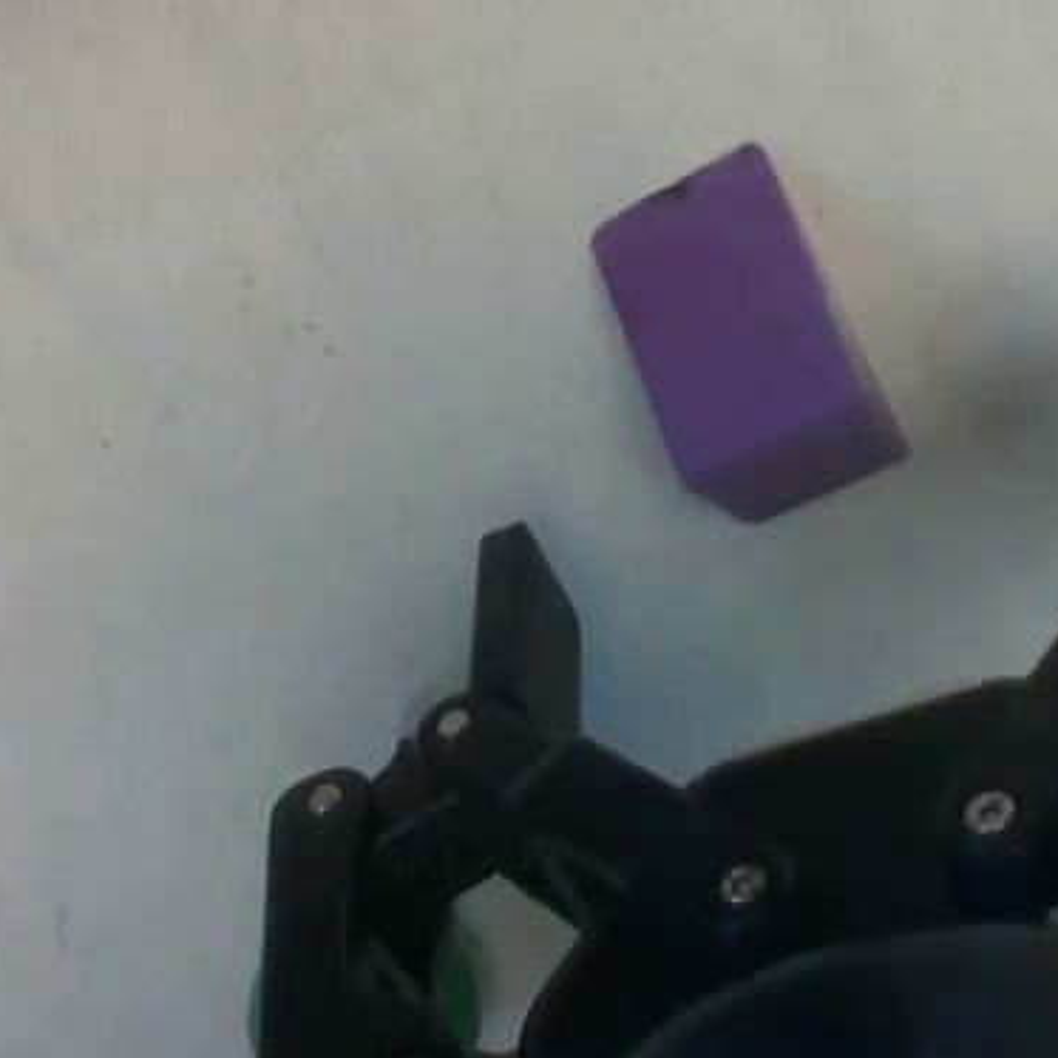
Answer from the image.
**What's the end-to-end length of the block? Use a full sentence.**
Physically, the block is about 5.4 cm in length.

**please estimate depth for the block
Use a full sentence.**
The depth of the block is 24.5 cm.

**Any idea how wide the block is? Use a full sentence.**
The block has a width of 2.9 cm.

